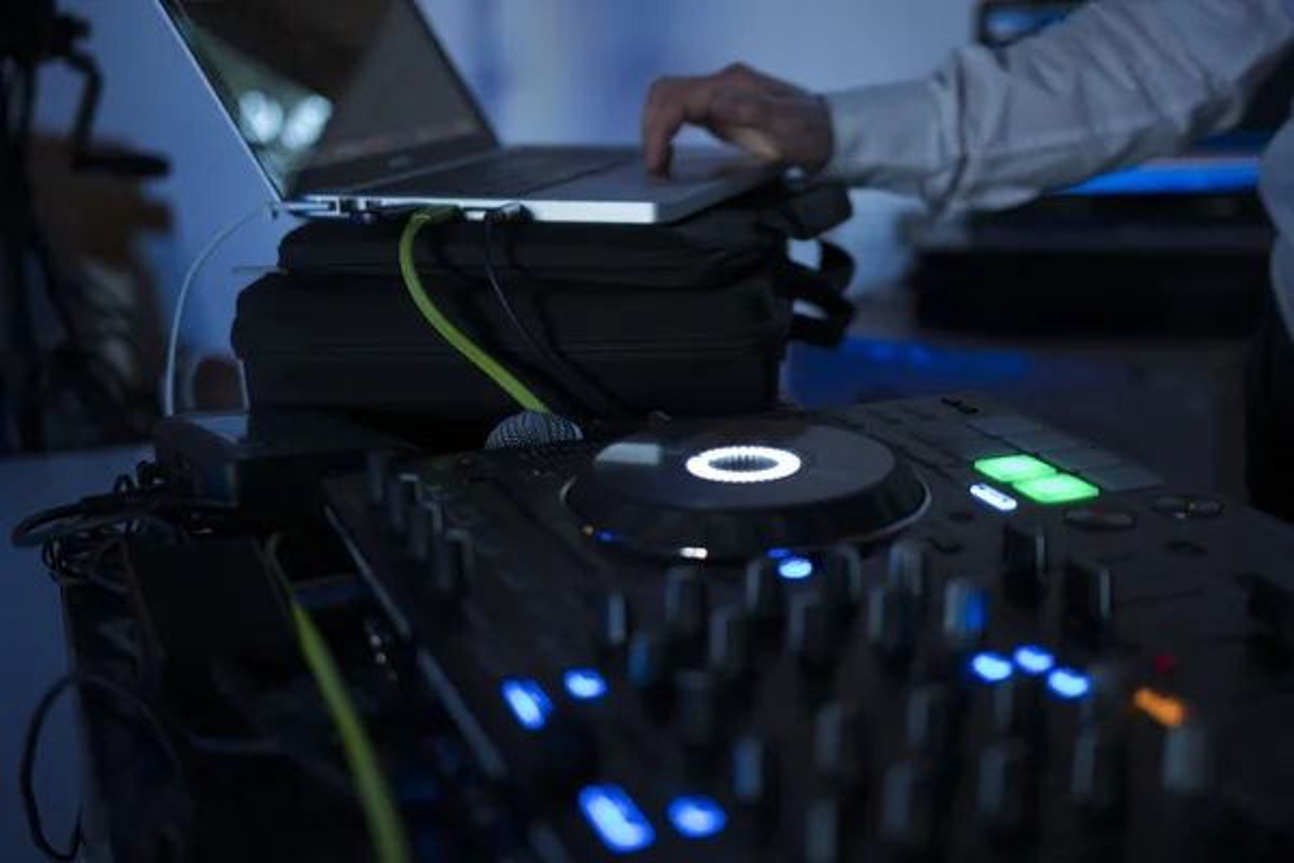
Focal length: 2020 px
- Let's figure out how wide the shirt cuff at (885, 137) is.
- 0.077 m
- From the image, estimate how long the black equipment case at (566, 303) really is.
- 0.320 m
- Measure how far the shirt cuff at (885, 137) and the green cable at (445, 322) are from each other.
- 0.546 m
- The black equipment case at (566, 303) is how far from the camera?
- 1.052 m
